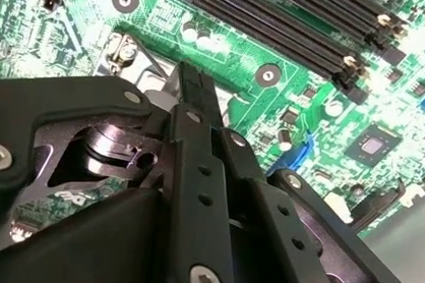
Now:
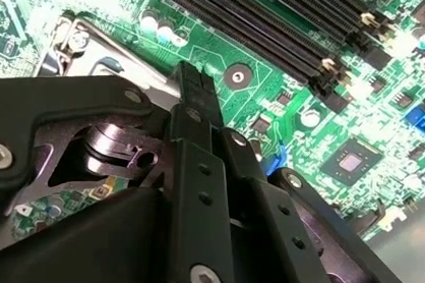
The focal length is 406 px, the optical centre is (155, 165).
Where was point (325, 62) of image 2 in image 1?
[347, 59]
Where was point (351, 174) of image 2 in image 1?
[373, 156]
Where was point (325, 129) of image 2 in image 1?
[348, 117]
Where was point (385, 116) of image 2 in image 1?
[403, 103]
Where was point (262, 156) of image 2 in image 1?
[291, 144]
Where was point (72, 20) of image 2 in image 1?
[122, 35]
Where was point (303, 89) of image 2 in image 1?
[327, 83]
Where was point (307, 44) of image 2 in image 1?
[330, 44]
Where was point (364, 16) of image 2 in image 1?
[380, 18]
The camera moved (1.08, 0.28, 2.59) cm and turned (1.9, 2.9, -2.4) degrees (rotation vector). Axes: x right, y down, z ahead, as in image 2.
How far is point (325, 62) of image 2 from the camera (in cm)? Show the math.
Same point in image 1: (347, 59)
Lens distortion: small
Without the rotation = (347, 59) rotated by (-1.9, -2.9, 2.4) degrees = (325, 83)
Parallax in y = 83 − 62 = 21 px
Pixels from centre = 83 − 165 = -82 px
Depth = (focal length × move down − pixels from centre × move ahead) / parallax = (406 × 0.28 − (-82) × 2.59) / 21 = (113.68 − (-212.38)) / 21 = 326.06 / 21 = 15.5 cm
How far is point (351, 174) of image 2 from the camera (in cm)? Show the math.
Same point in image 1: (373, 156)
Lens distortion: small
Without the rotation = (373, 156) rotated by (-1.9, -2.9, 2.4) degrees = (347, 178)
Parallax in x = 347 − 351 = -4 px, too small to triangulate
Depth by eye ≈ 19.6 cm
